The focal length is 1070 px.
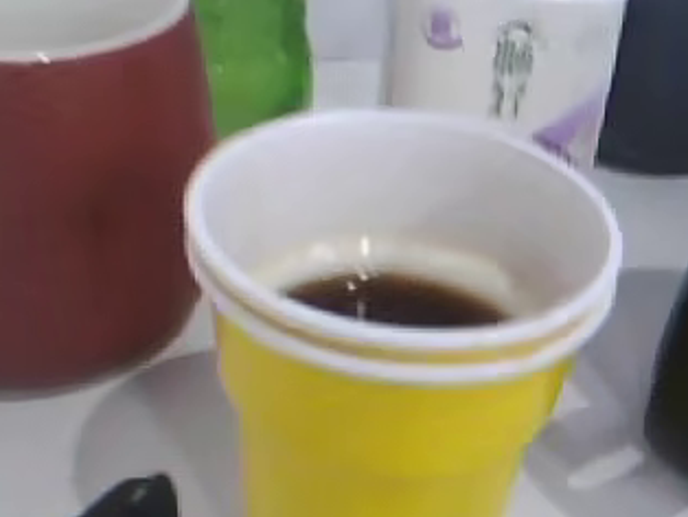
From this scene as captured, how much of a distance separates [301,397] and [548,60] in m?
0.128

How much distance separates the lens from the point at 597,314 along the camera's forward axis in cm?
16.6

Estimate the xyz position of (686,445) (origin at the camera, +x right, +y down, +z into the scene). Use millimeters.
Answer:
(69, 38, 213)

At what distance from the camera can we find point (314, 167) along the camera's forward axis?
197 millimetres

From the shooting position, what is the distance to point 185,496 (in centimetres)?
23.1

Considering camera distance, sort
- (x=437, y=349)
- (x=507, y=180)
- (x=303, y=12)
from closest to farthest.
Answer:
(x=437, y=349) → (x=507, y=180) → (x=303, y=12)

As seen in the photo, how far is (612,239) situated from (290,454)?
0.063 m

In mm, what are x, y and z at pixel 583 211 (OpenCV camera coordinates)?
(42, -8, 186)

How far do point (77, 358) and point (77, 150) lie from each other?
0.052 meters

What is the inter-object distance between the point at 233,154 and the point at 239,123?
147mm

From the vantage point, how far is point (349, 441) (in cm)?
16.3

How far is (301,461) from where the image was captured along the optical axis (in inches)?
6.75

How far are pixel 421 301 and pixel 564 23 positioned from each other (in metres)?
0.092

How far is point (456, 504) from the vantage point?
0.576 ft

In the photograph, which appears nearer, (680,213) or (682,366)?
(682,366)

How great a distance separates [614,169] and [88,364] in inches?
8.08

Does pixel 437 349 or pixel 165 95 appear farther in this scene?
pixel 165 95

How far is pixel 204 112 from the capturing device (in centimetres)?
25.6

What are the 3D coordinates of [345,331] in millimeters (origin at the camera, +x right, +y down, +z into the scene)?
(0, 10, 150)

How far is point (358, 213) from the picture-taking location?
20.3 cm

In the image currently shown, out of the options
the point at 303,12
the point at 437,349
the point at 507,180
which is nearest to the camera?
the point at 437,349

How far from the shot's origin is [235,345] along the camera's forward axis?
166 millimetres
